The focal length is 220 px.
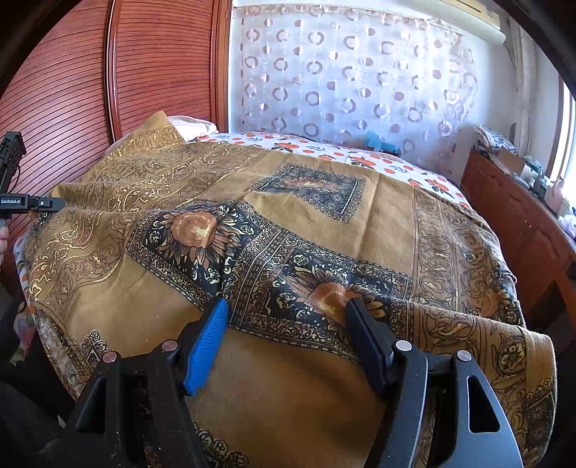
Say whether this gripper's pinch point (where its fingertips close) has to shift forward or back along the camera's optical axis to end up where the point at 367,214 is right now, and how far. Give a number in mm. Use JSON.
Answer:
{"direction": "forward", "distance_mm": 63}

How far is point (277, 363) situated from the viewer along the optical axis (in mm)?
92

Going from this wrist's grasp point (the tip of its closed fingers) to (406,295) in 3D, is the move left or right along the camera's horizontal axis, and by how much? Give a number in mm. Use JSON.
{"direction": "right", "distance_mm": 75}

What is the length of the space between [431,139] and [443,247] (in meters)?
2.032

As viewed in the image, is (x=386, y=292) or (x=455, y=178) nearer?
(x=386, y=292)

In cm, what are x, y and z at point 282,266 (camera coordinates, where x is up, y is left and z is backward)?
(-1.2, 0.2, -13.0)

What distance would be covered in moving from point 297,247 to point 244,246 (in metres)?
0.035

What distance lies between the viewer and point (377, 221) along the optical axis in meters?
0.185

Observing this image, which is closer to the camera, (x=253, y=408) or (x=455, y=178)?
(x=253, y=408)

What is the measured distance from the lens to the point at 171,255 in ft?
0.422

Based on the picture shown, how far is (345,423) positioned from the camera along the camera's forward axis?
0.232 feet

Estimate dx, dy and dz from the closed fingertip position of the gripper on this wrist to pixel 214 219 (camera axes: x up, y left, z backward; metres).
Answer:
(0.055, 0.050, -0.017)

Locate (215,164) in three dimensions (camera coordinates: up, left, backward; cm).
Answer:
(10.7, 9.1, -26.6)

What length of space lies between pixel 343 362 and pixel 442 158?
2.228 metres

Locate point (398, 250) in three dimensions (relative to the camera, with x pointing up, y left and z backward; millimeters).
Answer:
(-3, -87, -158)

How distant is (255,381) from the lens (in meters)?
0.086

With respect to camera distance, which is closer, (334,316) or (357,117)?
(334,316)

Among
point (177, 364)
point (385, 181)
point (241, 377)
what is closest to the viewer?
point (177, 364)

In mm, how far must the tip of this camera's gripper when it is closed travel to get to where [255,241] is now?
46

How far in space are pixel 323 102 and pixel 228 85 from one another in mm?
995

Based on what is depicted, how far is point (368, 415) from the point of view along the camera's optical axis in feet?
0.235

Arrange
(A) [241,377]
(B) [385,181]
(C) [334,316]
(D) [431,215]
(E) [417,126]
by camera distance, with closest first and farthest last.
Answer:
(A) [241,377]
(C) [334,316]
(D) [431,215]
(B) [385,181]
(E) [417,126]

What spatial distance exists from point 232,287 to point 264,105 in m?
2.271

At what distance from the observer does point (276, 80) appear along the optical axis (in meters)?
1.685

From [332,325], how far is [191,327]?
0.065 meters

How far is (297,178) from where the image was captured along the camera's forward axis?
23.6 cm

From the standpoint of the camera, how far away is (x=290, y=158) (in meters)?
0.289
